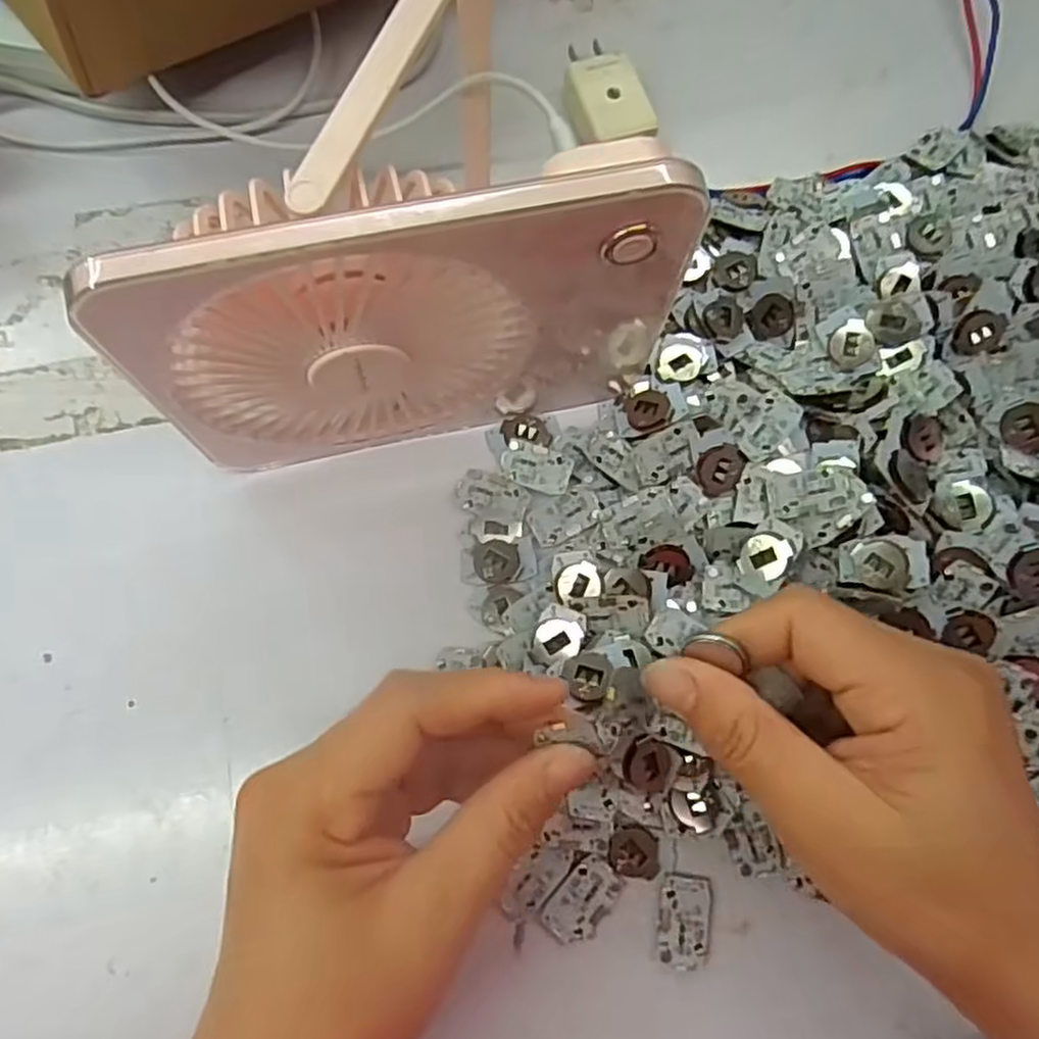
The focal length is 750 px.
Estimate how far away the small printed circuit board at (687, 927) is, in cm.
26.7
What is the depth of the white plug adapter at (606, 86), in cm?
35.6
